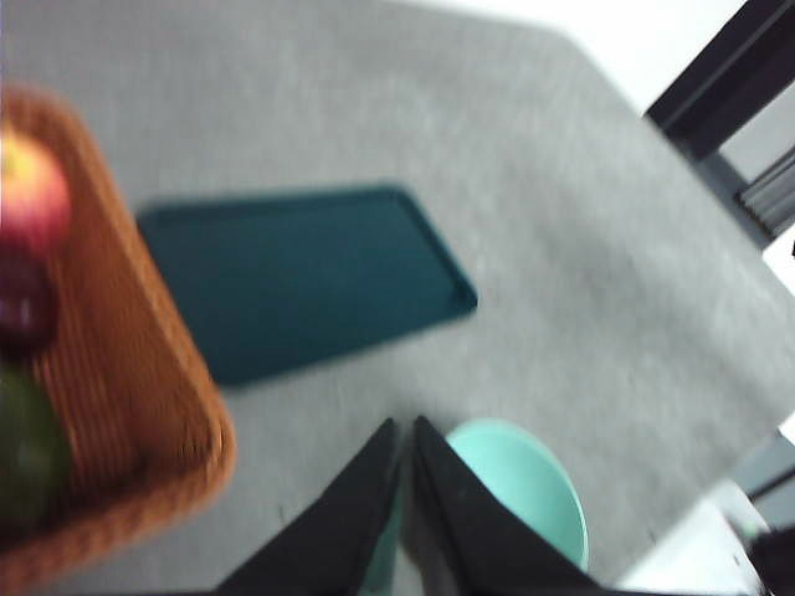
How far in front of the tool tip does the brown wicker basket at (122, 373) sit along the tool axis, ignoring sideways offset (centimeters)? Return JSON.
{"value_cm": 18.9}
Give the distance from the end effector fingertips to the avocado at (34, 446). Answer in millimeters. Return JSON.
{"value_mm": 223}
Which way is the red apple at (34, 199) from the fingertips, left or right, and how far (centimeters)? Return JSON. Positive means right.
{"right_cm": -20.7}
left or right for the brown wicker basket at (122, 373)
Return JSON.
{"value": "left"}
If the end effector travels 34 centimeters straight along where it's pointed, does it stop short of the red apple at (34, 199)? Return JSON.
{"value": false}
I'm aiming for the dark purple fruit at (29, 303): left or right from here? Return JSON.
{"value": "left"}
